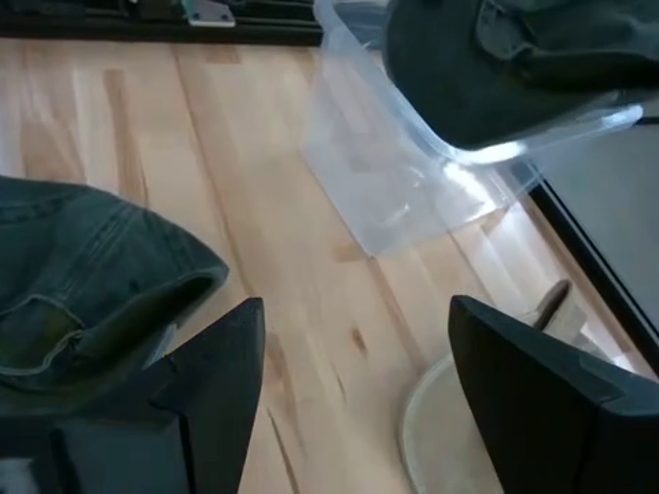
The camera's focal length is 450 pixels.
3D distance between point [62, 273] and the hat seen at [40, 294]: 17 mm
point [62, 273] distance to camera: 281 mm
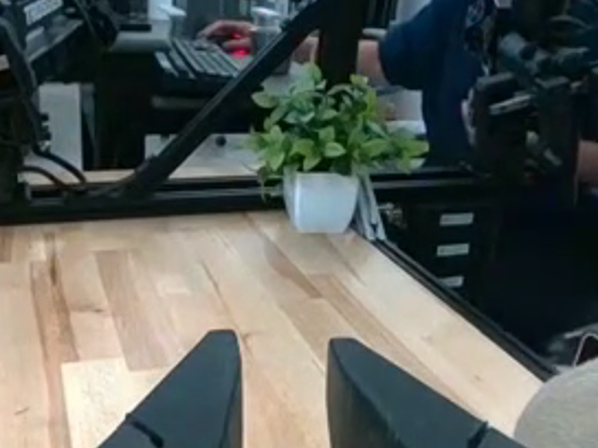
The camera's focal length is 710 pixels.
3D distance between point [256, 308] and point [97, 242]: 138 mm
point [220, 297] distance to camera: 464 mm
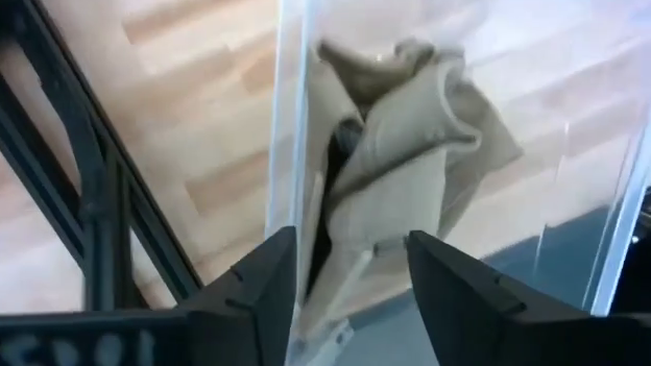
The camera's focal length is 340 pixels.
3D distance between point [131, 132] and point [67, 102]: 47 mm
point [259, 249] distance to camera: 88 mm
